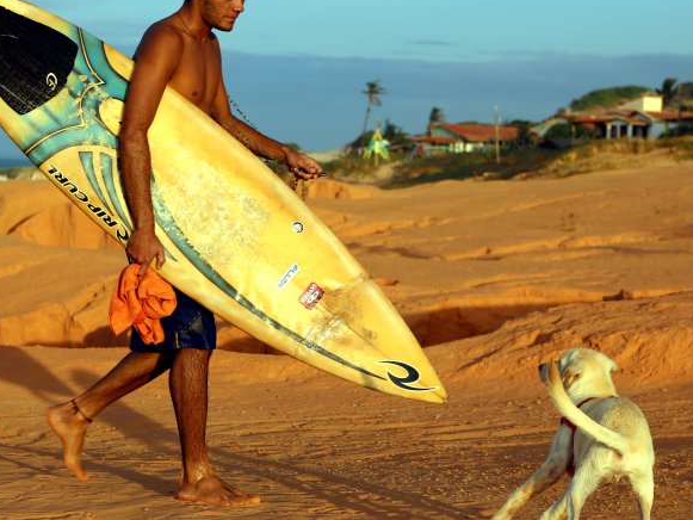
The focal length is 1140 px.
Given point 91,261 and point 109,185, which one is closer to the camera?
point 109,185

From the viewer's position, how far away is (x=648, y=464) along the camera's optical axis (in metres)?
3.59

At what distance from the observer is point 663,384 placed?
7743 mm

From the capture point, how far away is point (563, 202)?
1003 inches

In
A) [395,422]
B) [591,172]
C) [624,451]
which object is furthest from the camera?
[591,172]

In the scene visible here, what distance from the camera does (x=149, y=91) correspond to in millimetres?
4424

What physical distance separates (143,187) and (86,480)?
4.32ft

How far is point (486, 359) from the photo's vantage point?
28.0ft

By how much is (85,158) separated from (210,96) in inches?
24.5

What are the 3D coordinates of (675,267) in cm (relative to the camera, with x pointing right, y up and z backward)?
(363, -8, -1262)

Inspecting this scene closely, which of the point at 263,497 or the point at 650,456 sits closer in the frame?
the point at 650,456

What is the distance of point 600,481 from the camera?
11.8 feet

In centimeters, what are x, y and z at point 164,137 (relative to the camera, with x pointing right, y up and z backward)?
(-78, 52, -483)

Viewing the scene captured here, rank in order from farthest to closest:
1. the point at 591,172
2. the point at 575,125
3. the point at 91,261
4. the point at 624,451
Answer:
the point at 575,125 → the point at 591,172 → the point at 91,261 → the point at 624,451

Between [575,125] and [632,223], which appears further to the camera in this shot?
[575,125]

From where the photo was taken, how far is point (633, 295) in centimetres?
1109

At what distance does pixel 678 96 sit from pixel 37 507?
78.2m

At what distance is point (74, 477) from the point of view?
16.2 feet

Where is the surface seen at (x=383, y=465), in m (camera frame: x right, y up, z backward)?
(0.18, -1.02, -5.67)

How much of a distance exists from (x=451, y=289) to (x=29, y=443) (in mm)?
6093

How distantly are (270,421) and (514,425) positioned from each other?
151 cm

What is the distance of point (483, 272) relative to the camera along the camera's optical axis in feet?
42.9

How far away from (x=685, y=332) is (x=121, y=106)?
4.79m
